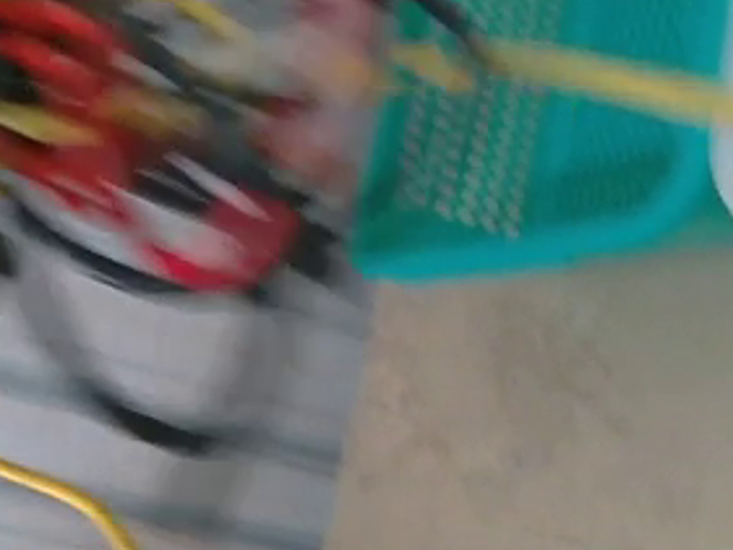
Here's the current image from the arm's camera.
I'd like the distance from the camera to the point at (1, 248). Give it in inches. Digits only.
8.6
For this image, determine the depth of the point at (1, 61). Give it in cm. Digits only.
14.7
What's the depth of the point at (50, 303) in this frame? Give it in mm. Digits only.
733
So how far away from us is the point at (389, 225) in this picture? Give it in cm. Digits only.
59.6
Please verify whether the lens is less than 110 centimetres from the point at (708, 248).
Yes
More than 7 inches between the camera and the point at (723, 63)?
Yes
